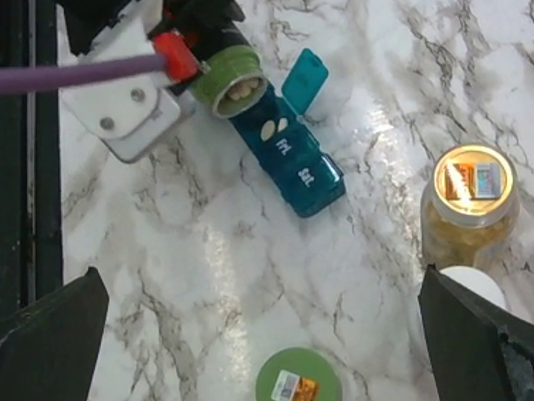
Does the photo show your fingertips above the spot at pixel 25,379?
yes

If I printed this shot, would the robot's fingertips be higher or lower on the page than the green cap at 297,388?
higher

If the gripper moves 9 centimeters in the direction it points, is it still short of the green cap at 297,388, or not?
no

